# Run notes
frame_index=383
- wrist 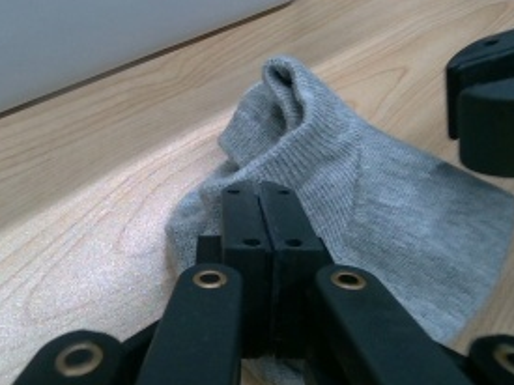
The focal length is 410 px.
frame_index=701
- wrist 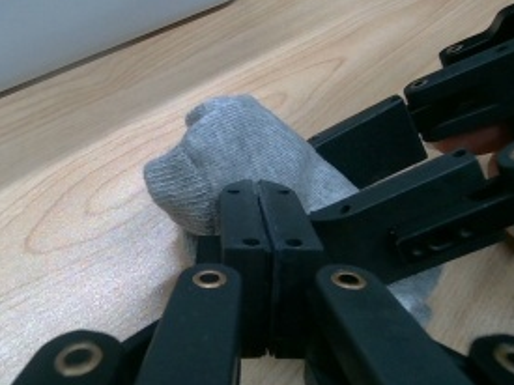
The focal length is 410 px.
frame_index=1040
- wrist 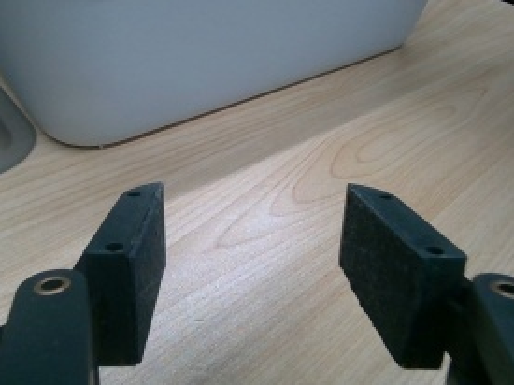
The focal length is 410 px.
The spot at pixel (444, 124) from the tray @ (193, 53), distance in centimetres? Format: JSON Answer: {"estimate_cm": 16.6}
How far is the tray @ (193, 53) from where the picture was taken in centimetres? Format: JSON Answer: {"estimate_cm": 18.3}
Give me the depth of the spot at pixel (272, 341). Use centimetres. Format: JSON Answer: {"estimate_cm": 13.9}
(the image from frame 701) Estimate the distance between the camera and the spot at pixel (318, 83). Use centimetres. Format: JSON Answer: {"estimate_cm": 19.9}
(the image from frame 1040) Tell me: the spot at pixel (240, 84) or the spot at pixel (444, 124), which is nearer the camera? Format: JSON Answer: {"estimate": "spot at pixel (240, 84)"}
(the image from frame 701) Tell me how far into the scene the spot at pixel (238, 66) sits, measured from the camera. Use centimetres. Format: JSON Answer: {"estimate_cm": 19.7}
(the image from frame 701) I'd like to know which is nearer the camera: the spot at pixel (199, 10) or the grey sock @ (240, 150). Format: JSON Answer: {"estimate": "grey sock @ (240, 150)"}
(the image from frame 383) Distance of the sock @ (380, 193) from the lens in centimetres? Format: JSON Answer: {"estimate_cm": 11.9}
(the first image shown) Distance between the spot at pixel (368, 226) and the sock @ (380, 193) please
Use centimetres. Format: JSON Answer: {"estimate_cm": 1.1}
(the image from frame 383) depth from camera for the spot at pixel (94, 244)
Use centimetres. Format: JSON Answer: {"estimate_cm": 11.7}
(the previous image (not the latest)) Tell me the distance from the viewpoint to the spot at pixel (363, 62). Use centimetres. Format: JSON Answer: {"estimate_cm": 21.8}
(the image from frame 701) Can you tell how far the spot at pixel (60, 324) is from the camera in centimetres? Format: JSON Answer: {"estimate_cm": 10.6}
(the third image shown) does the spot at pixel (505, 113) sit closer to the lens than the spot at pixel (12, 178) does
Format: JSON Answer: {"estimate": false}
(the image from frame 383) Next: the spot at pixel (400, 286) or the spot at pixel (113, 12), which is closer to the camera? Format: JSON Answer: {"estimate": "spot at pixel (400, 286)"}
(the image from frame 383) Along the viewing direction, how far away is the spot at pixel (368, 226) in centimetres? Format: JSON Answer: {"estimate_cm": 11.5}
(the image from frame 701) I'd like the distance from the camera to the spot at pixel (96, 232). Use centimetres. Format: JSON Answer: {"estimate_cm": 12.6}
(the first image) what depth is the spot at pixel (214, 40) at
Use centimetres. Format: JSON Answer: {"estimate_cm": 19.6}
